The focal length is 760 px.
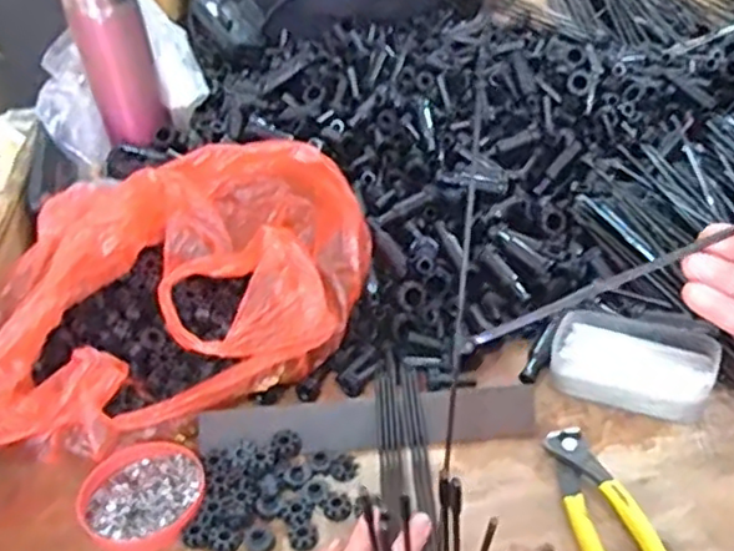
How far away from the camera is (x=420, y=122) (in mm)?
783

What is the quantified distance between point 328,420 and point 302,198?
206 mm

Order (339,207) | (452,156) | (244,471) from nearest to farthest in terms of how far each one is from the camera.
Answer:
(244,471), (339,207), (452,156)

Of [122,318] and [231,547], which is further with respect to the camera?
[122,318]

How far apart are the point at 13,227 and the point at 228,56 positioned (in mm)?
327

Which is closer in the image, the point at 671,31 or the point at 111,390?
the point at 111,390

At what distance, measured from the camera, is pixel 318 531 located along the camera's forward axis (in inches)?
19.34

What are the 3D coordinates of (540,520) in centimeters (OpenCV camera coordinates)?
(11.4, 16.2, 48.0)

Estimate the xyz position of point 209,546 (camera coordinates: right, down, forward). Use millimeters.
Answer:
(-101, 176, 487)

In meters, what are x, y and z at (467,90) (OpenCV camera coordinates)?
(0.107, -0.190, 0.814)

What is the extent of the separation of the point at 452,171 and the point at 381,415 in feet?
0.951

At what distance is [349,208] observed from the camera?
62.7cm

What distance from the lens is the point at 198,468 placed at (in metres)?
0.536

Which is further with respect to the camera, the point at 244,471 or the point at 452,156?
the point at 452,156

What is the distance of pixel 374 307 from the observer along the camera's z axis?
632 millimetres

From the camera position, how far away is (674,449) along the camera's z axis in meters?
0.514

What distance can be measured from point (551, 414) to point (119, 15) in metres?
0.537

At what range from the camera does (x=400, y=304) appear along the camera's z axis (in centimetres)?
61.6

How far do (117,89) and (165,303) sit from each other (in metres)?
0.314

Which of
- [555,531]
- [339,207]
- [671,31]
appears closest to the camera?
[555,531]

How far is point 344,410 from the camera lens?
54.9cm

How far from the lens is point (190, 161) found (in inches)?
24.21

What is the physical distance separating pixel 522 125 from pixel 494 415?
361mm
